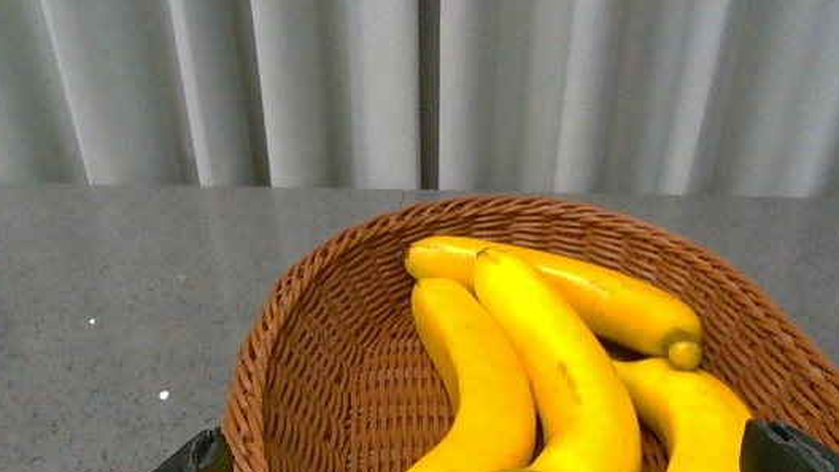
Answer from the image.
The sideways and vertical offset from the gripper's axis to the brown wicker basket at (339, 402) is 5 cm to the left and 14 cm down.
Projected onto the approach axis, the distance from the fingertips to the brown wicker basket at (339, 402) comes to 18 cm.
